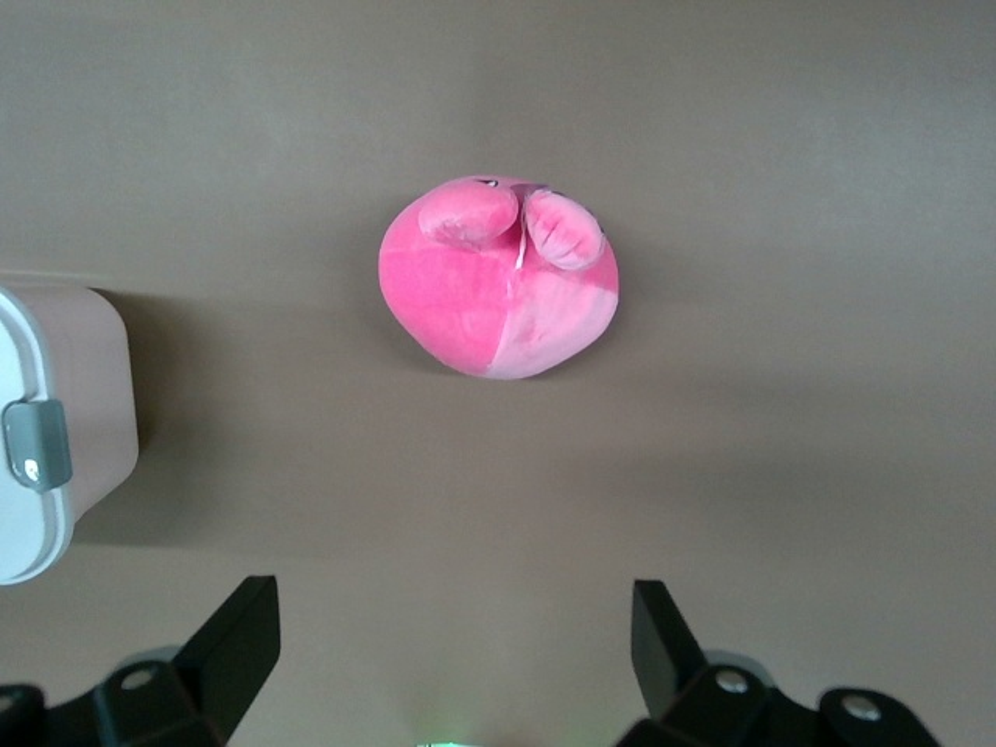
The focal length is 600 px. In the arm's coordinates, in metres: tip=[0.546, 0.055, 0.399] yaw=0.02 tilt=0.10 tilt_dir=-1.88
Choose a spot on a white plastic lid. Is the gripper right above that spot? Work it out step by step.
White plastic lid: pixel (36, 509)
Where the gripper would land: (495, 374)
Offset right in the picture ≈ -0.332 m
Offset up in the picture ≈ -0.088 m
Picture right, in the arm's axes = (cos(yaw), sin(yaw)) = (cos(0.02), sin(0.02)) = (1.000, 0.020)
Picture up, in the arm's axes = (-sin(yaw), cos(yaw)) = (-0.020, 1.000)
Move = offset right · picture right + offset up · picture up = -0.332 · (1.000, 0.020) + (-0.088) · (-0.020, 1.000) = (-0.330, -0.095) m
Target = tip + move = (0.546, 0.055) + (-0.330, -0.095) = (0.216, -0.040) m
Length of the move = √((-0.330)² + (-0.095)²) = 0.343 m
Lined up (within 0.02 m)? 0.343 ≥ 0.02, so no
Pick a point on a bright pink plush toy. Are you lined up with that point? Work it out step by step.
Bright pink plush toy: pixel (500, 273)
Where the gripper would land: (495, 374)
Offset right in the picture ≈ 0.006 m
Offset up in the picture ≈ 0.076 m
Picture right, in the arm's axes = (cos(yaw), sin(yaw)) = (cos(0.02), sin(0.02)) = (1.000, 0.020)
Picture up, in the arm's axes = (-sin(yaw), cos(yaw)) = (-0.020, 1.000)
Move = offset right · picture right + offset up · picture up = 0.006 · (1.000, 0.020) + 0.076 · (-0.020, 1.000) = (0.004, 0.076) m
Target = tip + move = (0.546, 0.055) + (0.004, 0.076) = (0.550, 0.131) m
Length of the move = √(0.004² + 0.076²) = 0.076 m
Lined up (within 0.02 m)? 0.076 ≥ 0.02, so no
